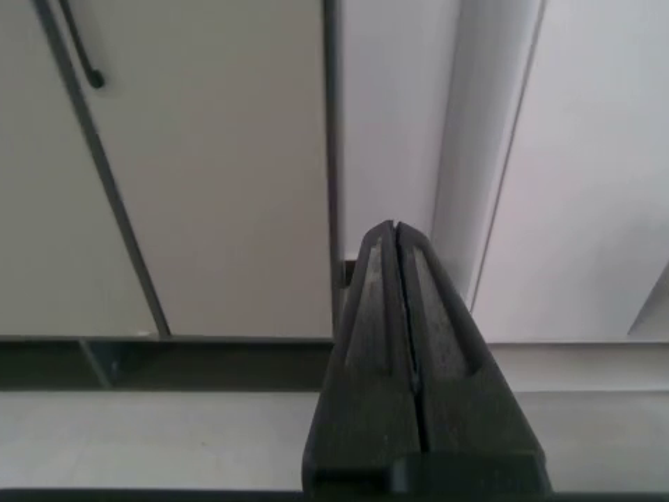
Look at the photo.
The depth of pixel x=11, y=108 is 450 mm.
The depth of pixel x=487, y=320 is 628 mm.
The depth of pixel x=562, y=262 is 562 mm.
The depth of pixel x=31, y=163 is 487 mm.
The depth of pixel x=152, y=417 is 712 mm.
The depth of pixel x=480, y=221 is 538 mm.
From the lens, pixel x=273, y=391 is about 728 mm away.
Pixel x=562, y=262 lies at a distance from pixel x=480, y=221 of about 129 mm.
